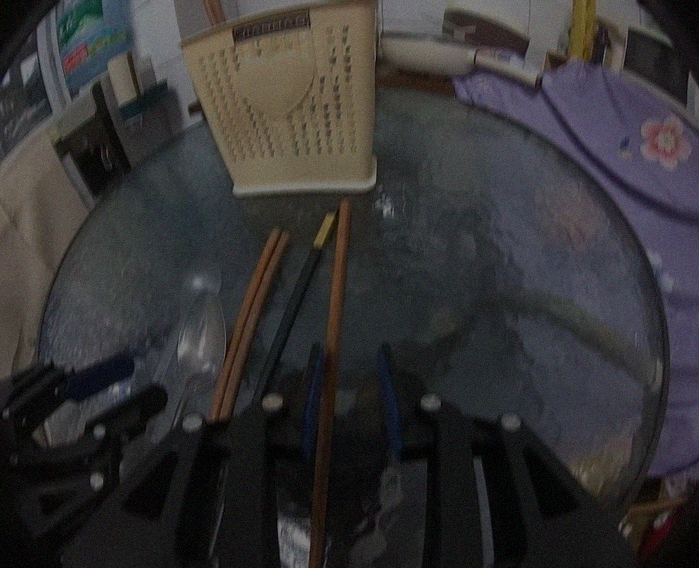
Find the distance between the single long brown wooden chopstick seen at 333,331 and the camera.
140 mm
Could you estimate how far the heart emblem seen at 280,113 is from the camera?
160 mm
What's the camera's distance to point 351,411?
117 mm
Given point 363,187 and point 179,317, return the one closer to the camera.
Point 179,317
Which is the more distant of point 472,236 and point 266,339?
Point 472,236
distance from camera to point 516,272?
159 mm
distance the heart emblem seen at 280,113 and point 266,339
153 mm
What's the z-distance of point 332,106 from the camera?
157 mm
